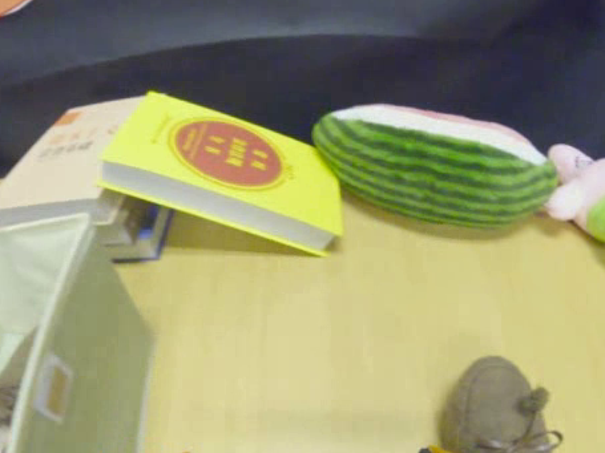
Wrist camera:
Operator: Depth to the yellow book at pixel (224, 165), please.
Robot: Roughly 44.8 cm
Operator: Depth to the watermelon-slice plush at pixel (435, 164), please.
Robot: Roughly 42.8 cm
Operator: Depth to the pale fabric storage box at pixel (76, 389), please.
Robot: Roughly 21.0 cm
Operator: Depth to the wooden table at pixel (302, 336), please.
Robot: Roughly 38.0 cm
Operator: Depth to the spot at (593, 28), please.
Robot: Roughly 53.5 cm
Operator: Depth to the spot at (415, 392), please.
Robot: Roughly 32.8 cm
